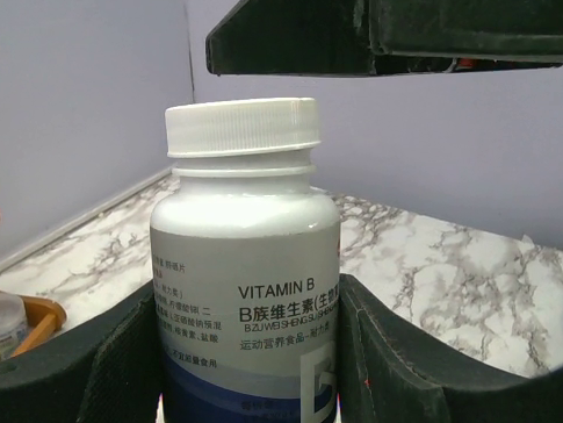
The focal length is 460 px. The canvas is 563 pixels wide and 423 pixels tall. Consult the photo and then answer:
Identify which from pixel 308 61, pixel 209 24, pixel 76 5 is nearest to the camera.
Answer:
pixel 308 61

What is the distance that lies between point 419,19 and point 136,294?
0.094 metres

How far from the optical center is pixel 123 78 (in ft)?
2.574

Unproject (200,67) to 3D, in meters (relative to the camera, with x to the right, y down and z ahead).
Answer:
(-0.164, -0.288, 0.924)

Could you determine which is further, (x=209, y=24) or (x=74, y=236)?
(x=209, y=24)

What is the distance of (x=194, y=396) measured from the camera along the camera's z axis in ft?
0.353

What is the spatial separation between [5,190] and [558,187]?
82.2 cm

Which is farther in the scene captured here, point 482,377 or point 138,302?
point 138,302

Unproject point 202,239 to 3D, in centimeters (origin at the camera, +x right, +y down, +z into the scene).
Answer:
(-1.7, 0.6, 9.9)

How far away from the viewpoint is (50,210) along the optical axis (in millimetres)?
718

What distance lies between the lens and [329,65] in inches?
6.91

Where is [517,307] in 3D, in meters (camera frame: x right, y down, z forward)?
(0.302, 0.123, 0.579)

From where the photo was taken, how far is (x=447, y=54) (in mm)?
87

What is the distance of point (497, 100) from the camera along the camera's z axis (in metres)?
0.686

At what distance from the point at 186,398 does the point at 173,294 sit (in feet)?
0.087

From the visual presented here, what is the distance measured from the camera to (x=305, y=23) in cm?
16.7

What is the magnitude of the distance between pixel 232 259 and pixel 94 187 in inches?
29.86

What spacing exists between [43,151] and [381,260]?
0.530 meters

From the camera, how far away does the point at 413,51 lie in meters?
0.085

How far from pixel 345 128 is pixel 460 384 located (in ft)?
2.578

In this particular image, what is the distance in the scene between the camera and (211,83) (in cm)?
92.7

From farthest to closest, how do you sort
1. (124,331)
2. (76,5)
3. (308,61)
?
(76,5)
(308,61)
(124,331)

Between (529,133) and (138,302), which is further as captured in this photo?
(529,133)
